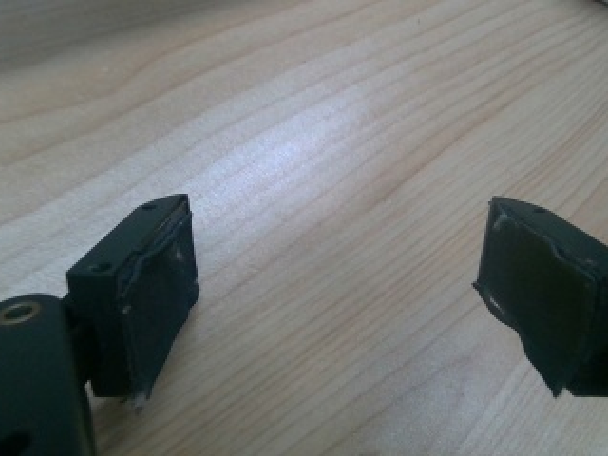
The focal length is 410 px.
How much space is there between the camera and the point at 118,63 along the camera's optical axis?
12.2 cm

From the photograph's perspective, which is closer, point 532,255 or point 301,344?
point 532,255

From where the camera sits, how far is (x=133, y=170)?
113mm

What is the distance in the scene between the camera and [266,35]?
0.141 meters

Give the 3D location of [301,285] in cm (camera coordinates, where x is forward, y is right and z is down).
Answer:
(11.5, -0.1, 1.6)

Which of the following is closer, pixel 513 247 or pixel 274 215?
pixel 513 247

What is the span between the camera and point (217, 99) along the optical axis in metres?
0.127

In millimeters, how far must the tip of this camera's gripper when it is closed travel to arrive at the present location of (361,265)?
24

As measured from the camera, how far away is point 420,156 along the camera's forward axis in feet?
0.468

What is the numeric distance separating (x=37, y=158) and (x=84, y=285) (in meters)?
0.061

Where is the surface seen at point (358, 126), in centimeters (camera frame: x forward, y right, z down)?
(13.9, 1.8, -3.4)

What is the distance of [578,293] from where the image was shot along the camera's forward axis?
0.069m

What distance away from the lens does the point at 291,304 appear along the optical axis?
113mm

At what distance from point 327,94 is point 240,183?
0.047m

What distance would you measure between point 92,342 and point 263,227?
0.059 metres

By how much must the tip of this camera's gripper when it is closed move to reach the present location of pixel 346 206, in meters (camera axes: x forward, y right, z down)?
(0.020, 0.006, -0.002)

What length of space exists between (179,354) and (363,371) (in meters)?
0.049

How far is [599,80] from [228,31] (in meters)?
0.172

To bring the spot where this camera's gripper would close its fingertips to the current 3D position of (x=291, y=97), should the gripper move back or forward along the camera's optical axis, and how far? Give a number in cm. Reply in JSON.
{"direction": "forward", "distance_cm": 2.8}

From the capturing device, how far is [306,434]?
0.103m

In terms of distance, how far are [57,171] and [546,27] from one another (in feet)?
0.698

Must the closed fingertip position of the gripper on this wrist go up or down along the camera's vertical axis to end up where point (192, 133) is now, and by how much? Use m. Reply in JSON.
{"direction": "up", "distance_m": 0.023}

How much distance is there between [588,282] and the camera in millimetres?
67

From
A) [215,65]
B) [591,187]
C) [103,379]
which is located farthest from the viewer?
[591,187]

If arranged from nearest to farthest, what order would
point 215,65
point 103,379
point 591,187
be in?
point 103,379 < point 215,65 < point 591,187

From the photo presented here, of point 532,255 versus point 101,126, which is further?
point 101,126

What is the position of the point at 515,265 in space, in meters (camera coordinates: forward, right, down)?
(0.085, 0.045, 0.008)
